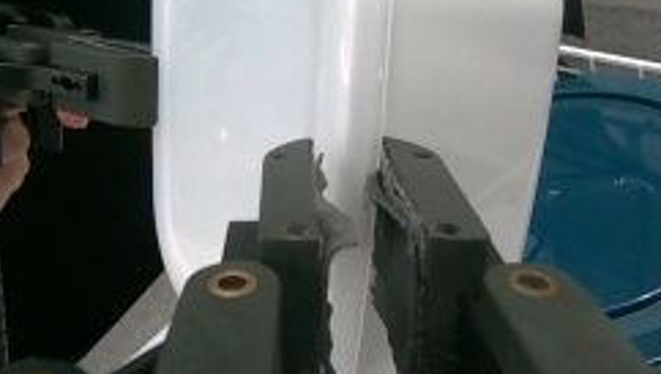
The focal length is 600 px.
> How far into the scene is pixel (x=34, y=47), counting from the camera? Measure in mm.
188mm.
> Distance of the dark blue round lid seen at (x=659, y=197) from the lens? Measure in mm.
228mm.
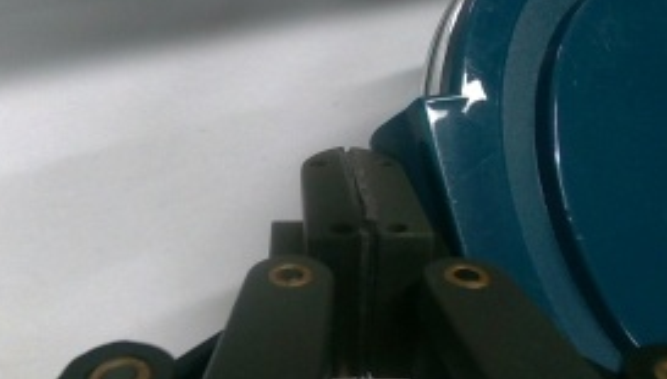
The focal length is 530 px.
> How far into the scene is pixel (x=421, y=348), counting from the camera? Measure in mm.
79mm.
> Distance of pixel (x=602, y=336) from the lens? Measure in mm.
100mm.
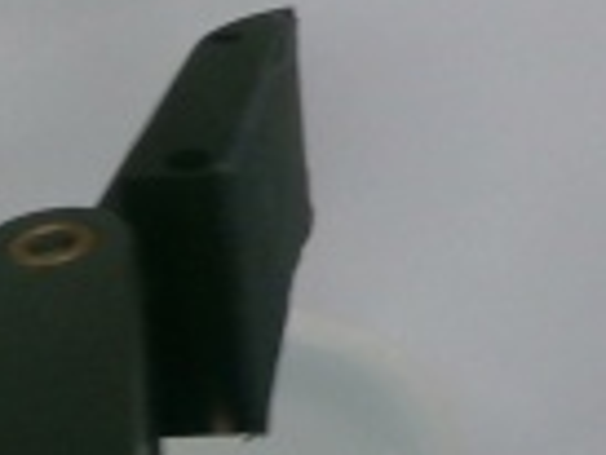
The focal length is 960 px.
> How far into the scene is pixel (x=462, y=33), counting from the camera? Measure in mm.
284mm.
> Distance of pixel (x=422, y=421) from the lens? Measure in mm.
246mm.
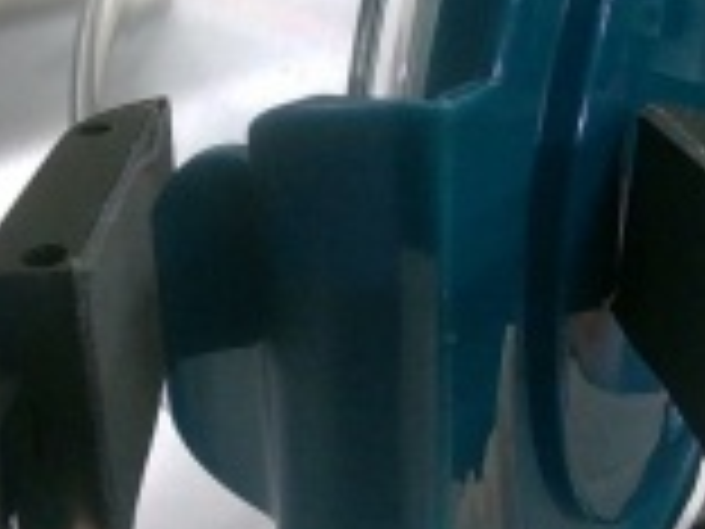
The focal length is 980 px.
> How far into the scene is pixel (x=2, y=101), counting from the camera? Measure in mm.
291mm.
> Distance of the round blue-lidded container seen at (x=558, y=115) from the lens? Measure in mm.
101mm.
